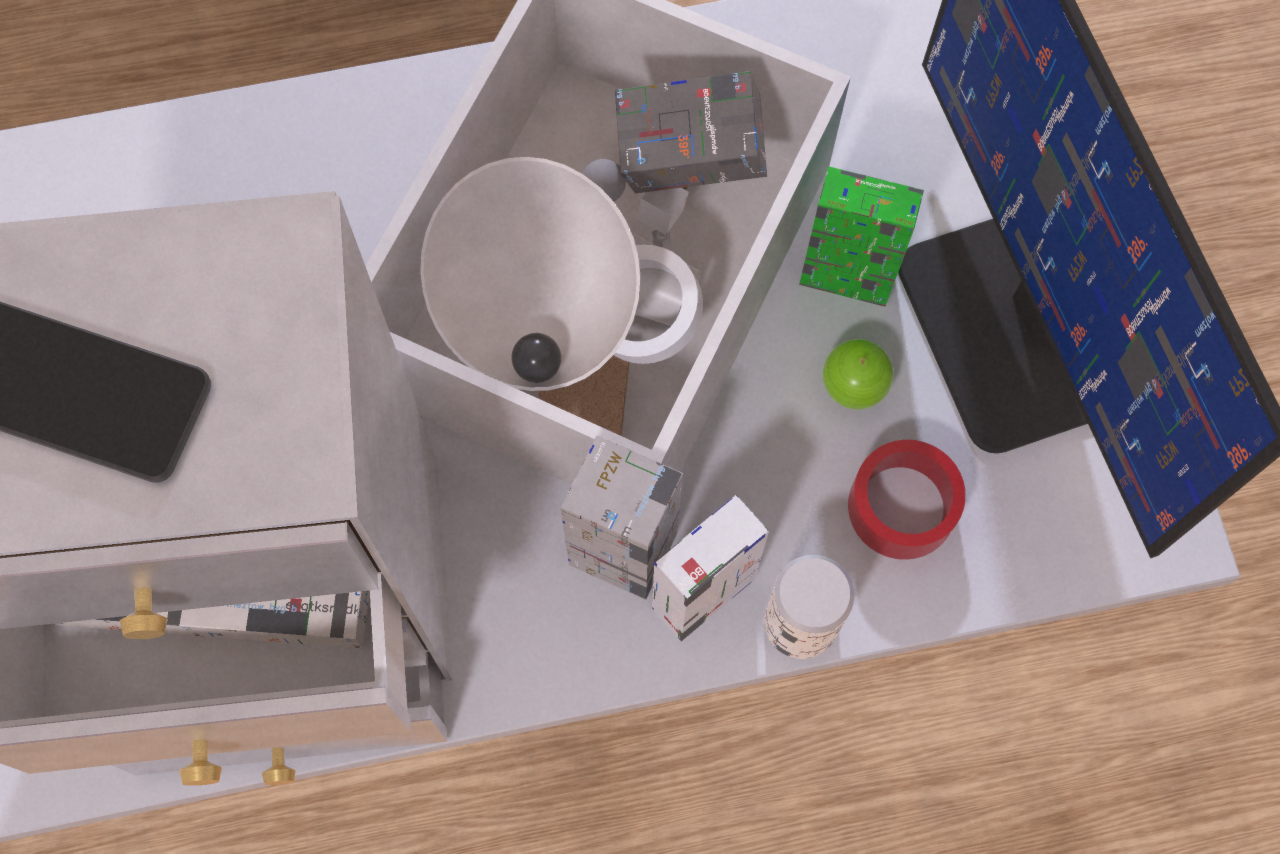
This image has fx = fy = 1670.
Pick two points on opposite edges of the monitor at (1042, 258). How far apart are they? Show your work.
Actual span ≈ 51.0 cm
Edge pixels: (931, 37), (1182, 535)
Apparent span = √((1182 - 931)² + (535 - 37)²) = 558 px
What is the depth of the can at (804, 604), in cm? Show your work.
Actual span ≈ 6.3 cm
Edge pixels: (773, 589), (842, 624)
Apparent span = √((842 - 773)² + (624 - 589)²) = 77 px
Distance = focal length · actual span / apparent span = 1670 · 6.3 / 77 = 136.6 cm
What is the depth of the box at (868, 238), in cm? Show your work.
Actual span ≈ 8.4 cm
Edge pixels: (813, 225), (906, 248)
Apparent span = √((906 - 813)² + (248 - 225)²) = 96 px
Distance = focal length · actual span / apparent span = 1670 · 8.4 / 96 = 146.1 cm
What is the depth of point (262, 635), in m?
1.182
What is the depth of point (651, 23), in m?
1.518
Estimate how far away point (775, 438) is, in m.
1.543
